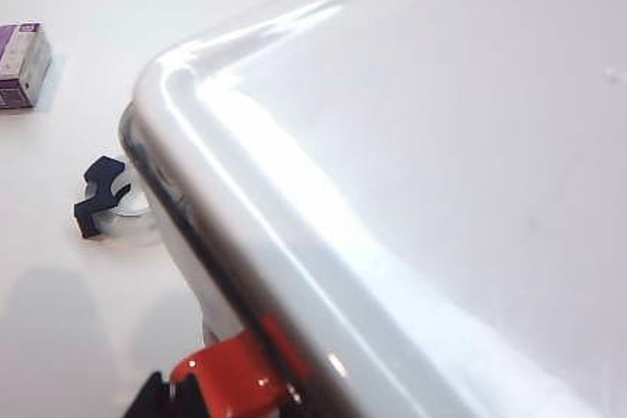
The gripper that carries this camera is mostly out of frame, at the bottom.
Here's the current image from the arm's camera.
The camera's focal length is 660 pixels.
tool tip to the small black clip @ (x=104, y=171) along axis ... 21 cm
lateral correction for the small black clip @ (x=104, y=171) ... left
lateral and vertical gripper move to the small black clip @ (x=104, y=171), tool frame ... 6 cm to the left; 10 cm down
